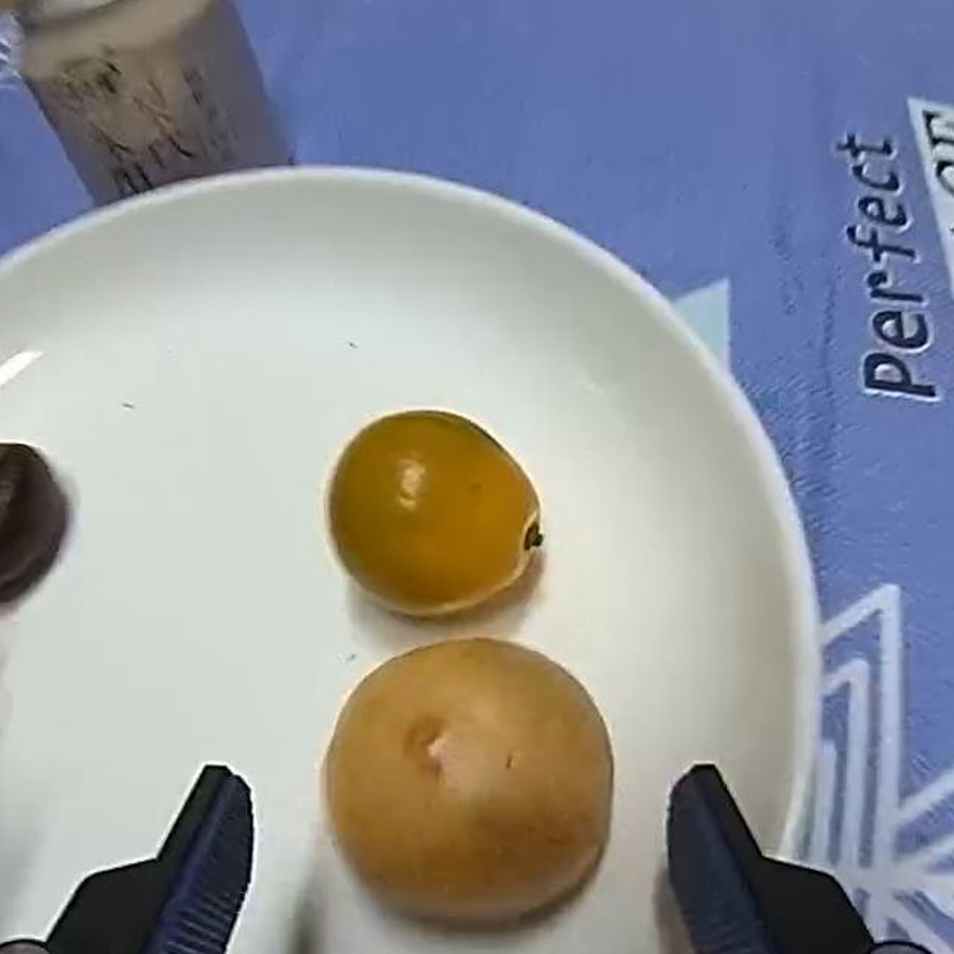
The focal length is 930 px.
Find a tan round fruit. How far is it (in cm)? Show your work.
Pixel: (468, 782)
Opposite edges: (321, 785), (614, 785)
Span in the image = 614 - 321 = 293 px
Physical span: about 4.4 cm
Depth = focal length * physical span / span in the image = 930 * 4.4 / 293 = 14.0 cm
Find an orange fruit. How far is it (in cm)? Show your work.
Pixel: (429, 511)
Opposite edges: (357, 432), (502, 599)
Span in the image = sqrt((502 - 357)^2 + (599 - 432)^2) = 221 px
Physical span: about 3.9 cm
Depth = focal length * physical span / span in the image = 930 * 3.9 / 221 = 16.4 cm
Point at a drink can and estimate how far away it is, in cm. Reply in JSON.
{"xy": [153, 68], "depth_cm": 21.3}
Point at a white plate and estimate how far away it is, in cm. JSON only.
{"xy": [229, 288], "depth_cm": 22.9}
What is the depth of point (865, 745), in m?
0.160
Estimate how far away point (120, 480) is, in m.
0.216
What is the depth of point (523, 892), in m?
0.132
